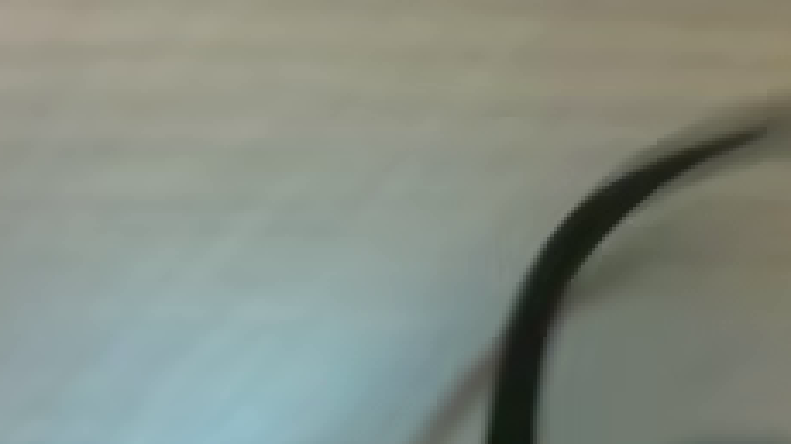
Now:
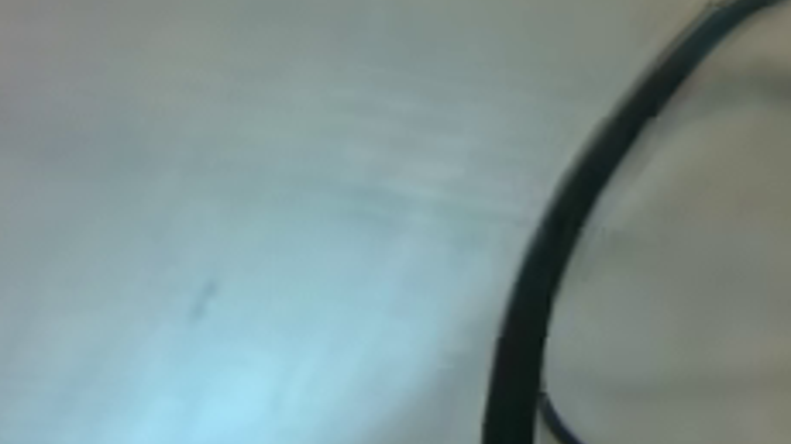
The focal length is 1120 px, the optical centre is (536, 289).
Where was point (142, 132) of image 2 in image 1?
out of view
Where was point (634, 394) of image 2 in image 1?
out of view
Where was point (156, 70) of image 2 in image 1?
out of view
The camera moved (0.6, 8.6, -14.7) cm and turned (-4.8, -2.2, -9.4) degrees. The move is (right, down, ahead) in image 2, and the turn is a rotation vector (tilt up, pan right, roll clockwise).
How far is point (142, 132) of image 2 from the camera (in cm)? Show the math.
Same point in image 1: out of view, so can't triangulate
Depth by eye ≈ 32.1 cm
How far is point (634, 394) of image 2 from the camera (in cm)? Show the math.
Same point in image 1: out of view, so can't triangulate
Depth by eye ≈ 33.5 cm
